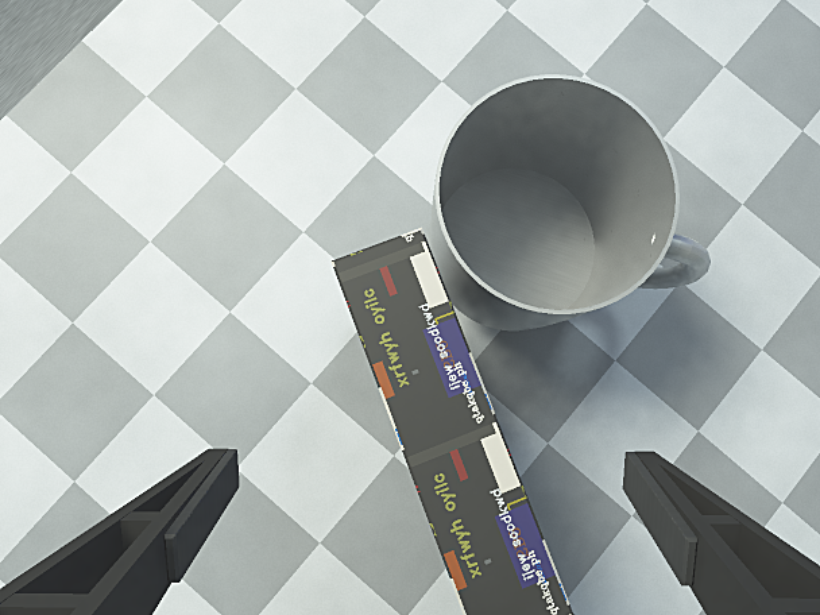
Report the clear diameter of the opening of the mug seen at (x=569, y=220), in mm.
86 mm
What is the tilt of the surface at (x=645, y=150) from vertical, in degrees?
0 degrees
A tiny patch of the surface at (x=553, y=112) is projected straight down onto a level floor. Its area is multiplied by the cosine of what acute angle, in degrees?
89 degrees
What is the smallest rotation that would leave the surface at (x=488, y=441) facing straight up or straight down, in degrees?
0 degrees
